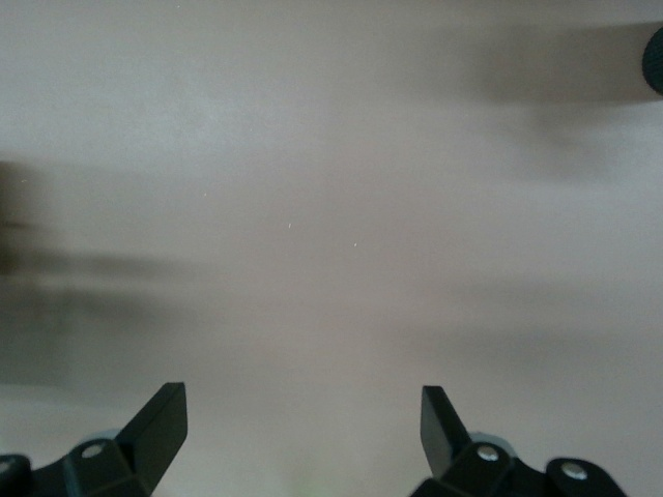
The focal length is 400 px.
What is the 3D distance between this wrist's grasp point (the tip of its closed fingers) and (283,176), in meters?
0.441

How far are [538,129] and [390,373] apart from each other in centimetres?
40.4

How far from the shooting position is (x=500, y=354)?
593mm

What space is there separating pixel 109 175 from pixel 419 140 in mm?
451

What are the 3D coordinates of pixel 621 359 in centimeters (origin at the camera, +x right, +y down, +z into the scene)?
(42.1, 16.1, 58.2)

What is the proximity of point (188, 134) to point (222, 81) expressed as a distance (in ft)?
0.289

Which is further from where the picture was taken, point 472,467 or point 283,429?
point 283,429

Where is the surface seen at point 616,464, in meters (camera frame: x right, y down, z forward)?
(0.435, 0.330, 0.611)

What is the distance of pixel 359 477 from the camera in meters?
0.646

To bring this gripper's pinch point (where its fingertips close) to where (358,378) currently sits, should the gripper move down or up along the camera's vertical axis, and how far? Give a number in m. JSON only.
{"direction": "down", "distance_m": 0.138}

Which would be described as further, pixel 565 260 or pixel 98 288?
pixel 98 288

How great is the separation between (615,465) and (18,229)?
989 millimetres

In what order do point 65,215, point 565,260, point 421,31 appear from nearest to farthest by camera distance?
1. point 421,31
2. point 565,260
3. point 65,215

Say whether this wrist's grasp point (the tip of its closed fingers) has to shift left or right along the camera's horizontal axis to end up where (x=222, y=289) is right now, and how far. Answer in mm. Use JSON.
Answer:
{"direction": "left", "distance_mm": 158}

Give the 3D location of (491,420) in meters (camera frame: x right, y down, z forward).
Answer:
(0.242, 0.263, 0.613)

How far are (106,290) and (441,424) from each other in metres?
0.631

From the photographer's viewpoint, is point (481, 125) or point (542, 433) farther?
point (542, 433)

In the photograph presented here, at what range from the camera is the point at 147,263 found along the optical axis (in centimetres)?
60.6

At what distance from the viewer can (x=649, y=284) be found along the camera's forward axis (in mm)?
560

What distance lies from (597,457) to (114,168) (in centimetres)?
85.0

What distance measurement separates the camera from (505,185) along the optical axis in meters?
0.550

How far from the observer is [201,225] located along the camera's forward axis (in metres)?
0.590

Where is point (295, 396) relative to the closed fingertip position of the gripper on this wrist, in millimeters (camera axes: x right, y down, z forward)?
(-49, 169, 464)

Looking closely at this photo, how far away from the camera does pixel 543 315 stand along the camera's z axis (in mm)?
578

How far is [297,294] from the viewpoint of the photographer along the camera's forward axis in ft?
1.962

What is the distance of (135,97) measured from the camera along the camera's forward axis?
56.3 cm

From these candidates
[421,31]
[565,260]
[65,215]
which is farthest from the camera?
[65,215]
